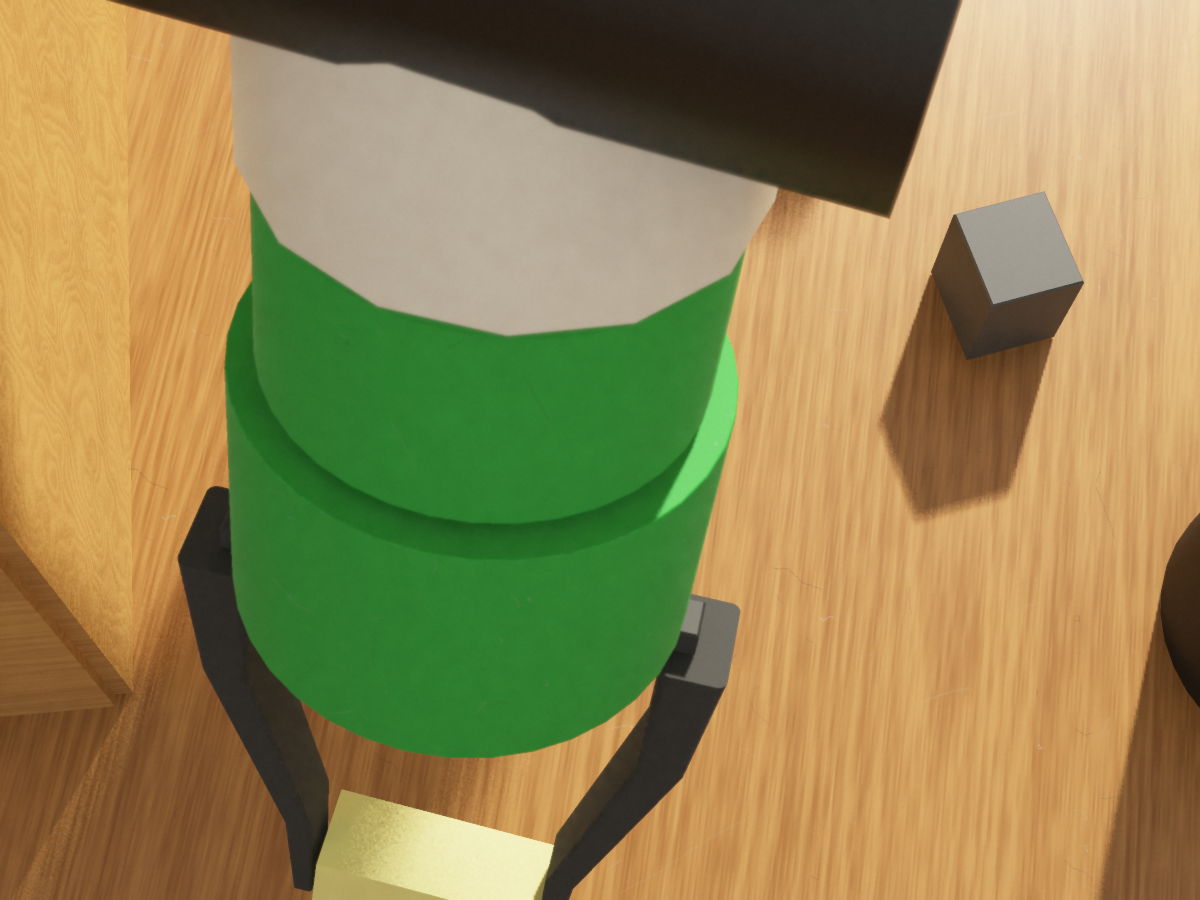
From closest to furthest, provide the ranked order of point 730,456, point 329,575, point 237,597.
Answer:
point 329,575 → point 237,597 → point 730,456

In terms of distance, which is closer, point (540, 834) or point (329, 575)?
point (329, 575)

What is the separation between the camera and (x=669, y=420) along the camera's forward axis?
281mm

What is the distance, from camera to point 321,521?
0.931 ft

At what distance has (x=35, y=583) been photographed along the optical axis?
0.443 m

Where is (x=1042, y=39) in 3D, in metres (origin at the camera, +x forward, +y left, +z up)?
(0.622, -0.143, 0.133)

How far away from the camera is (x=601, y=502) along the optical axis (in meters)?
0.284

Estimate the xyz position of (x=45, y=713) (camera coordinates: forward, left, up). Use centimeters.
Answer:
(53.1, 15.3, -7.3)

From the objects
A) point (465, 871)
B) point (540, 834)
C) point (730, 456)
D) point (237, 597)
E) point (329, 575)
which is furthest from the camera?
point (730, 456)

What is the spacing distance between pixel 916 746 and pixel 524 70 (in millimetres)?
361

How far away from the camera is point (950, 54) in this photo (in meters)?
0.619

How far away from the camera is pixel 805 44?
0.624 ft

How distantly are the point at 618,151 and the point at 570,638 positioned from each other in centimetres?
9.7

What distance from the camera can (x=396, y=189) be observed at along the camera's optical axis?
233mm

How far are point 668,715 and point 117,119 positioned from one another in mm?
320

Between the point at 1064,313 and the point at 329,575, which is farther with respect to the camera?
the point at 1064,313

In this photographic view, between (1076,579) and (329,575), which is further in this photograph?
(1076,579)

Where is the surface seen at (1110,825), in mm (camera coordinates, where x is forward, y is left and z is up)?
(526, -140, -103)

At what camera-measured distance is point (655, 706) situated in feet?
1.152

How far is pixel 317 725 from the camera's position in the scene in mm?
531

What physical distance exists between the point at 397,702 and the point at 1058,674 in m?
0.285

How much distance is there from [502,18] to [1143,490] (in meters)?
0.406

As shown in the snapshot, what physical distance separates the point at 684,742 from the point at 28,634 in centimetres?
18.8
